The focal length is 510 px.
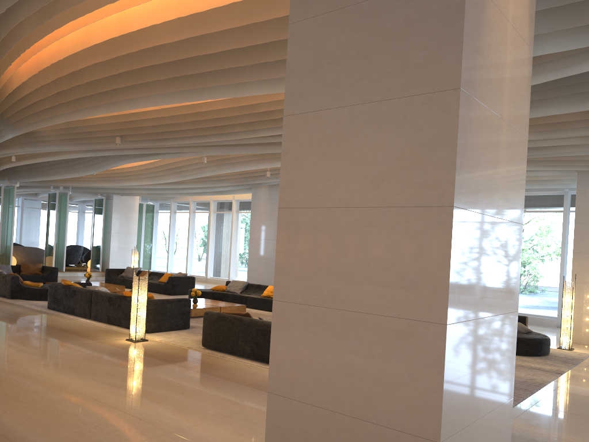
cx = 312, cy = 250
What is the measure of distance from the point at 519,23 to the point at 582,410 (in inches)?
170

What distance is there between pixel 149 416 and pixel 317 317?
7.80 feet

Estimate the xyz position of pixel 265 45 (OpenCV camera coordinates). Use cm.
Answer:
(-52, -228, 568)

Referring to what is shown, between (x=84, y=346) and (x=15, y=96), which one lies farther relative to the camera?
(x=15, y=96)

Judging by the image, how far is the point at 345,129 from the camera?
10.3 ft

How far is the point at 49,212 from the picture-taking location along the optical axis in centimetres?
2074

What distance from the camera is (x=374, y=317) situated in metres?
2.96

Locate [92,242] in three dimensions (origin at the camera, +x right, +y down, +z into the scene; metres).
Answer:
(-9.67, -0.37, 22.42)

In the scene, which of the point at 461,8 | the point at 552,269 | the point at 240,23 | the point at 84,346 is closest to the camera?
the point at 461,8

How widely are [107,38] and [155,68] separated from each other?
2.37 feet

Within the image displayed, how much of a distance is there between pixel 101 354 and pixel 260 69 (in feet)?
14.4

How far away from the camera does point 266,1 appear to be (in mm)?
5011

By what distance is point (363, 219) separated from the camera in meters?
3.04

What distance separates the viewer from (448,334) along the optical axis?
272 cm

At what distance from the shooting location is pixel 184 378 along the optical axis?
6.04 meters

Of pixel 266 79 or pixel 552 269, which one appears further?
pixel 552 269

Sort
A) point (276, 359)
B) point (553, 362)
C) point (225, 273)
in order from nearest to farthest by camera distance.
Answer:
1. point (276, 359)
2. point (553, 362)
3. point (225, 273)

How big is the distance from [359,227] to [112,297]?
760 centimetres

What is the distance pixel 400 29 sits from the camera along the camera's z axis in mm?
2928

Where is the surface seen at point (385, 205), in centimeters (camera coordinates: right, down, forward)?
(42, -26, 295)

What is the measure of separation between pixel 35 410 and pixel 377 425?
342 cm

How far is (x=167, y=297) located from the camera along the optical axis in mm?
14855

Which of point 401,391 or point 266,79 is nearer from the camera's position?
point 401,391
